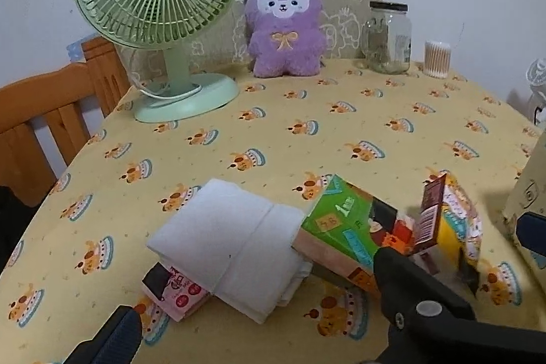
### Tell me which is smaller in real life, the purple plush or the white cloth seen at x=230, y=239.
the white cloth

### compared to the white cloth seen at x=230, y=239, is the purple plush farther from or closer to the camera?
farther

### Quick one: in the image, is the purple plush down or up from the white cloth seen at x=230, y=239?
up

